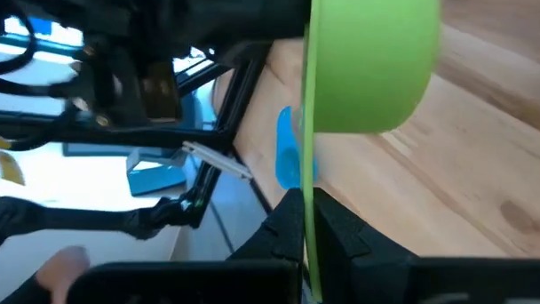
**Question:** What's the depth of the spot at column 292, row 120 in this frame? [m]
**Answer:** 0.477

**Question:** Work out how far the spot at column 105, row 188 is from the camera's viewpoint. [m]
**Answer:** 2.895

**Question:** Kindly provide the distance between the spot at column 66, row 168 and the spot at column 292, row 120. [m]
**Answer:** 2.915

